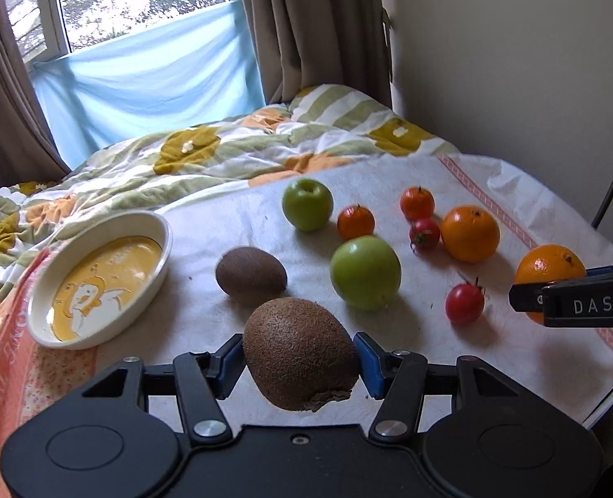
Which sits closer to the camera, the point at (50, 281) or the point at (183, 403), in this frame?
a: the point at (183, 403) b: the point at (50, 281)
=> a
The point at (150, 151) or the point at (215, 317), farther from camera?
a: the point at (150, 151) b: the point at (215, 317)
=> a
what is distance of the point at (251, 25) to the camera
a: 70.1 cm b: 106.7 cm
=> b
camera to the point at (64, 182) distance pls
a: 107.8 cm b: 66.8 cm
=> a
